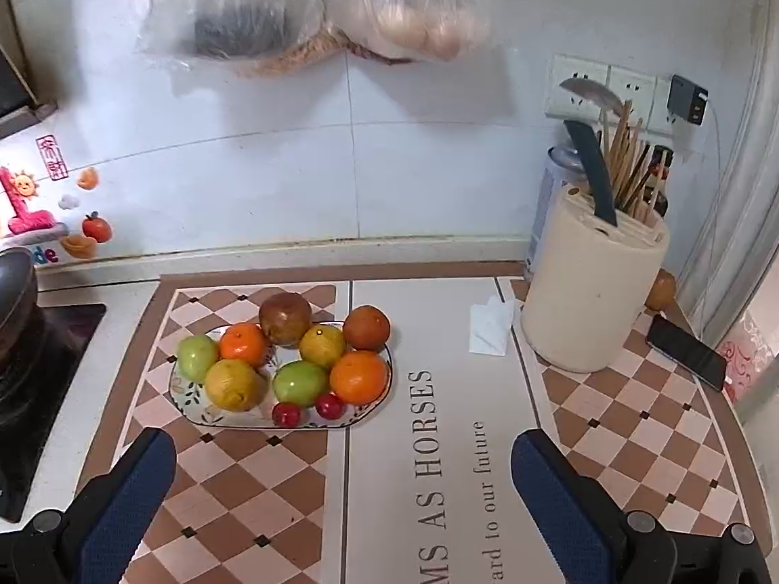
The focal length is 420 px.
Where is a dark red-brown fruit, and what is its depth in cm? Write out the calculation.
Location: (284, 318)
Edge pixels: (267, 339), (301, 295)
Apparent span = √((301 - 267)² + (339 - 295)²) = 56 px
Physical span ≈ 7.0 cm
Distance from the camera = focal length · physical span / apparent span = 420 · 7.0 / 56 = 52.5 cm
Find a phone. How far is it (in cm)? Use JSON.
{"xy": [687, 352], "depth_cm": 47.9}
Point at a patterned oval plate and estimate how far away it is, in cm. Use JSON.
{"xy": [237, 419], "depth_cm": 47.8}
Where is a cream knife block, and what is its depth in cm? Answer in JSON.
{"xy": [593, 294], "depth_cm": 41.1}
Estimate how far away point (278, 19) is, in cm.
34.1
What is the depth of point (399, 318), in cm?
59.2
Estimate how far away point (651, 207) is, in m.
0.387
